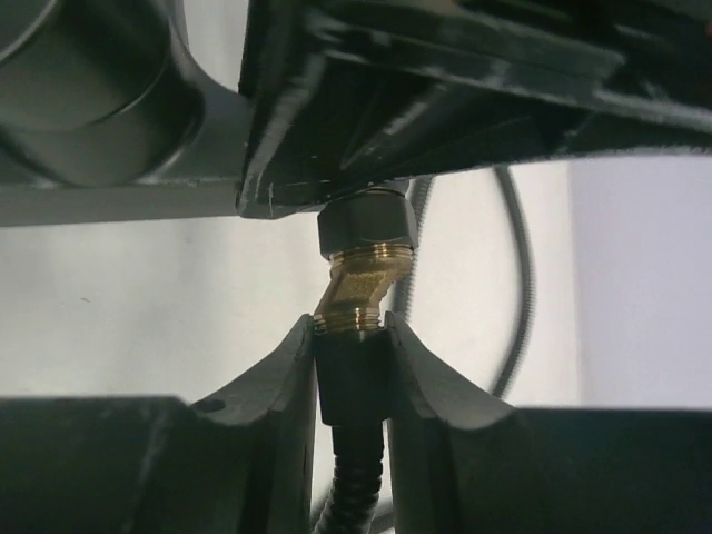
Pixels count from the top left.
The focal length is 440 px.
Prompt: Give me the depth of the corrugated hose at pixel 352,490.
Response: 11.6 cm

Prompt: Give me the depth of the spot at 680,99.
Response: 7.8 cm

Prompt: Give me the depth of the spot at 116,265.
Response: 21.4 cm

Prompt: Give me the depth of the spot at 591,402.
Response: 62.0 cm

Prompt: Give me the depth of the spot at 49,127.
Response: 8.8 cm

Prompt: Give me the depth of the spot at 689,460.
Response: 3.2 cm

